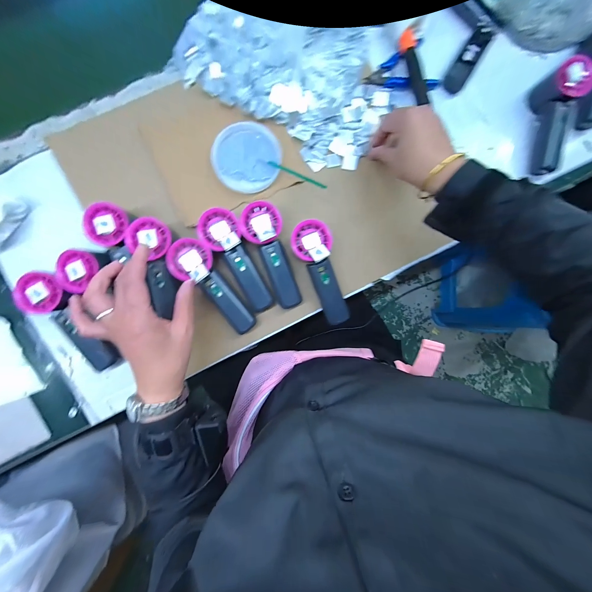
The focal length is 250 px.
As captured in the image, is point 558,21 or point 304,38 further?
point 558,21

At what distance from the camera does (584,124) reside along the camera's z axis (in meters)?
0.42

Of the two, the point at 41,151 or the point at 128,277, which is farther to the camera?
the point at 41,151

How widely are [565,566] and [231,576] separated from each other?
0.610 feet

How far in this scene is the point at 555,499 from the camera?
0.457 feet

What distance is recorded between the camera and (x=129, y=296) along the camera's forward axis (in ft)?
0.86

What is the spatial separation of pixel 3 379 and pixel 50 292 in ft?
1.04

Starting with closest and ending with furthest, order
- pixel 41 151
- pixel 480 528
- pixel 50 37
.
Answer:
pixel 480 528 < pixel 41 151 < pixel 50 37

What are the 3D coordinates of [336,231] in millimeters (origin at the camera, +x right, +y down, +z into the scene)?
(80, -128, 494)

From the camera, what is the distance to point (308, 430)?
0.22 m

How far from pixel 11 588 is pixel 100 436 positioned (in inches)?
11.48

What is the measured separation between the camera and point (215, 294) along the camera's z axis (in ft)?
1.19

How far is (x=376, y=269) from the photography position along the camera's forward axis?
53.4 cm

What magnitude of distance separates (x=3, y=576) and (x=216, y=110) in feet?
2.27

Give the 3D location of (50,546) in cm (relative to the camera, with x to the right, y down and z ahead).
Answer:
(-35.0, 35.6, 35.5)

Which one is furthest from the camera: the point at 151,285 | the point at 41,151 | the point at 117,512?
the point at 117,512

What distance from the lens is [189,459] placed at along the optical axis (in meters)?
0.30

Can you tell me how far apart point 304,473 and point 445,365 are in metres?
1.20

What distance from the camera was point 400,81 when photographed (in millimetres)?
397

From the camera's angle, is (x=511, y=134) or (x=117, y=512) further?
(x=117, y=512)

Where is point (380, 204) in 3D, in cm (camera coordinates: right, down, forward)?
(15.4, -16.7, 45.6)

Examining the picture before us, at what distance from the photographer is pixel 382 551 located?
13.7 centimetres

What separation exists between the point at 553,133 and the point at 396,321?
85.8 centimetres
